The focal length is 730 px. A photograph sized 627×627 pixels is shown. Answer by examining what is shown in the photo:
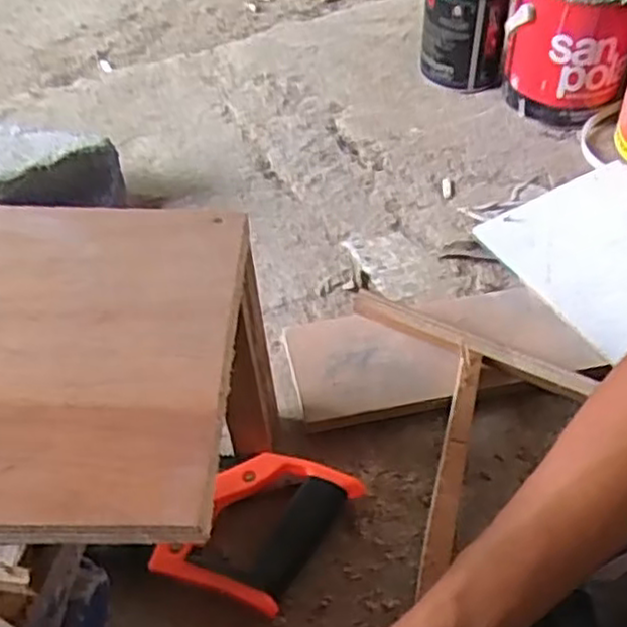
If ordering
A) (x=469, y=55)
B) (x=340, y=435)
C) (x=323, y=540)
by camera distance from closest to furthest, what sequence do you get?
1. (x=323, y=540)
2. (x=340, y=435)
3. (x=469, y=55)

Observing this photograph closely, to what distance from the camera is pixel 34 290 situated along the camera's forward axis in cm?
42.9

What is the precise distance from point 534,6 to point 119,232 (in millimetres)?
638

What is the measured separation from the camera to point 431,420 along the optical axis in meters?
0.626

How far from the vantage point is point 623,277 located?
0.701m

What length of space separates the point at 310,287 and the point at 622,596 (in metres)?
0.411

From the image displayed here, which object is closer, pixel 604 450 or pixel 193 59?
pixel 604 450

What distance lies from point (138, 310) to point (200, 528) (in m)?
0.139

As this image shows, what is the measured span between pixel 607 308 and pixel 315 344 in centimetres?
28.5

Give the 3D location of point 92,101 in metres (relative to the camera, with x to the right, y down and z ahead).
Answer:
(-0.265, -0.254, 0.953)

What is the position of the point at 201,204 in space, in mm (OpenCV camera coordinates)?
(-118, -115, 815)

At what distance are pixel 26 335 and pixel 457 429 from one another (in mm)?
333

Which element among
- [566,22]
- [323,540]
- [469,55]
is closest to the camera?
[323,540]

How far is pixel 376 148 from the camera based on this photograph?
902mm

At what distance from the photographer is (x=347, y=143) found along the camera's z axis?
0.909 meters

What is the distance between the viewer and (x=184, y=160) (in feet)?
2.850

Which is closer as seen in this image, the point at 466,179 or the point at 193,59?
the point at 466,179

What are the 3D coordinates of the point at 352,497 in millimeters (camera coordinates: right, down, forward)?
(31, 146, 564)

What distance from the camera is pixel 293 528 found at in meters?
0.550

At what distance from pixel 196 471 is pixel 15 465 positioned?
8.2cm

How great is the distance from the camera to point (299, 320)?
70.4 cm

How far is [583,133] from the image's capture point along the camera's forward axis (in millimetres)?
921
